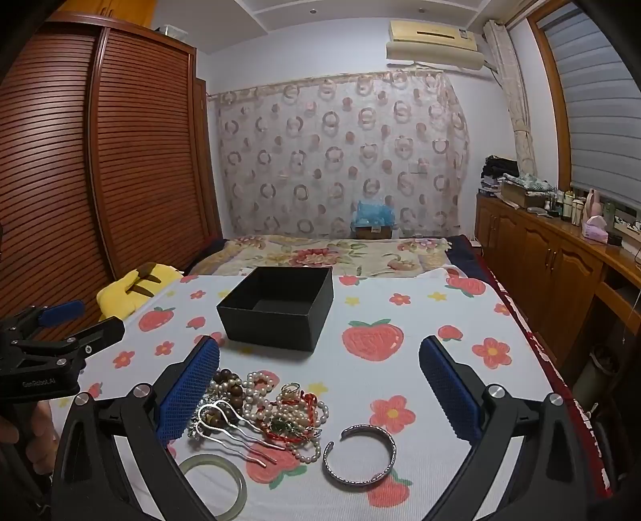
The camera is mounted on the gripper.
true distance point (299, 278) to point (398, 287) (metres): 0.171
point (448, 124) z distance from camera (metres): 1.643
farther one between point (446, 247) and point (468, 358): point (446, 247)
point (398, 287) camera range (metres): 0.415
